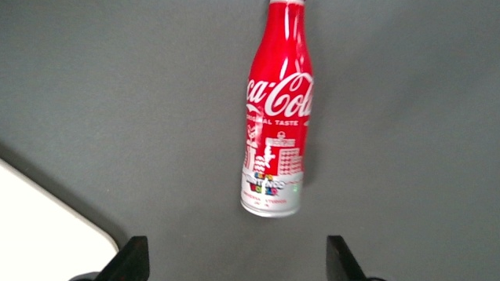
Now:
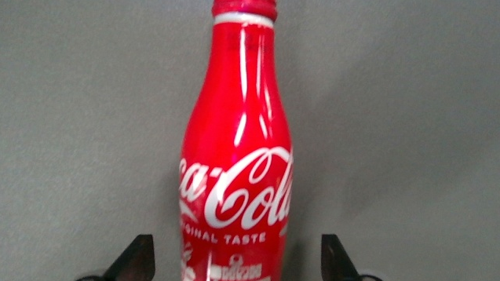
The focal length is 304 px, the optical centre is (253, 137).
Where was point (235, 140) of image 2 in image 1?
[282, 68]
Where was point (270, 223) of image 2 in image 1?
[300, 115]
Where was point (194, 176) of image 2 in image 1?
[259, 88]
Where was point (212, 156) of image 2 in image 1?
[269, 76]
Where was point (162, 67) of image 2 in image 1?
[232, 29]
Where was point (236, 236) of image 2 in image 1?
[282, 121]
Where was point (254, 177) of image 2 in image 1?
[292, 88]
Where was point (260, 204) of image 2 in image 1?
[295, 103]
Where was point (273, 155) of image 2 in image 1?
[303, 77]
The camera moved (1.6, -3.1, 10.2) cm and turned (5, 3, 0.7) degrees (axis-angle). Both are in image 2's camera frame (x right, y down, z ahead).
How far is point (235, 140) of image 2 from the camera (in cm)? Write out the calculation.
Match in image 1: (282, 68)
Lens distortion: small
Without the rotation = (282, 68) rotated by (-5, -3, -0.7) degrees = (265, 95)
Parallax in y = 95 - 140 = -45 px
Pixels from centre = 95 - 137 = -42 px
Depth = (focal length × move down - pixels from centre × move ahead) / parallax = (304 × (-3.1) - (-42) × 10.2) / (-45) = (-942.4 - (-428.4)) / (-45) = -514 / (-45) = 11.4 cm
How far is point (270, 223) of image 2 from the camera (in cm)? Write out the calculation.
Match in image 1: (300, 115)
Lens distortion: small
Without the rotation = (300, 115) rotated by (-5, -3, -0.7) degrees = (284, 141)
Parallax in y = 141 - 223 = -82 px
Pixels from centre = 141 - 137 = 4 px
Depth = (focal length × move down - pixels from centre × move ahead) / parallax = (304 × (-3.1) - 4 × 10.2) / (-82) = (-942.4 - 40.8) / (-82) = -983.2 / (-82) = 12.0 cm
